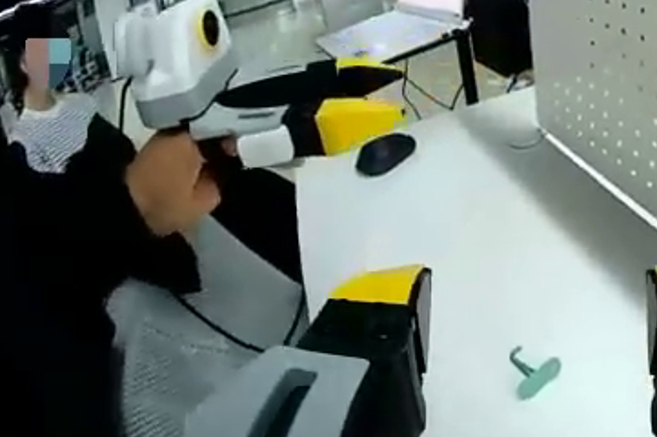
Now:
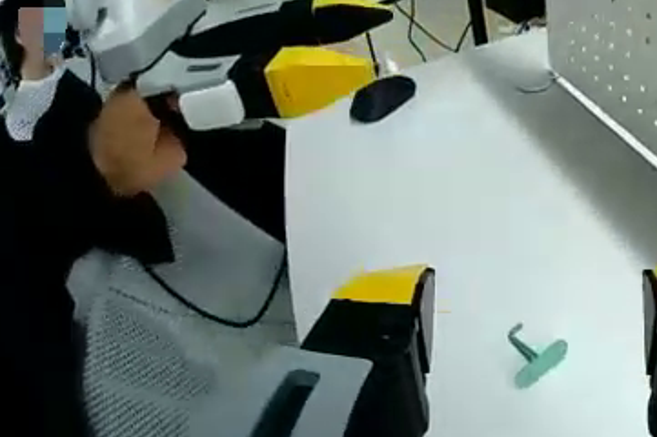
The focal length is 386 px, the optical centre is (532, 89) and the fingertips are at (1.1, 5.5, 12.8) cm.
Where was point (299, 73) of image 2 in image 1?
[345, 119]
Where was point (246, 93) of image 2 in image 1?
[297, 136]
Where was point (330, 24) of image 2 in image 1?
[352, 82]
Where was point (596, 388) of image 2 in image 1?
[590, 401]
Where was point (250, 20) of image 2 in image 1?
[283, 78]
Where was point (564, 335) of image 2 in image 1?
[557, 353]
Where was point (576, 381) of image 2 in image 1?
[571, 394]
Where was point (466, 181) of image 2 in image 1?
[467, 228]
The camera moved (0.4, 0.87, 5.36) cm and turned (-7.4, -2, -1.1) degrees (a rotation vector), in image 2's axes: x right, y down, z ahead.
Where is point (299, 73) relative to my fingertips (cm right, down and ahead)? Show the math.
Match in image 1: (345, 119)
Lens distortion: too large to triangulate
Depth by eye ≈ 14.0 cm
Right of the camera ≈ -9.8 cm
Down from the camera ≈ -0.7 cm
Offset = (right, down, depth) − fingertips = (-9.8, -0.7, 14.0) − (1.1, 5.5, 12.8) = (-10.9, -6.2, 1.2) cm
Between the fingers? no
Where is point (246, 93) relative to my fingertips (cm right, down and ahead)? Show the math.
Match in image 1: (297, 136)
Lens distortion: too large to triangulate
Depth by eye ≈ 13.5 cm
Right of the camera ≈ -12.5 cm
Down from the camera ≈ 0.2 cm
Offset = (right, down, depth) − fingertips = (-12.5, 0.2, 13.5) − (1.1, 5.5, 12.8) = (-13.6, -5.3, 0.7) cm
Between the fingers? no
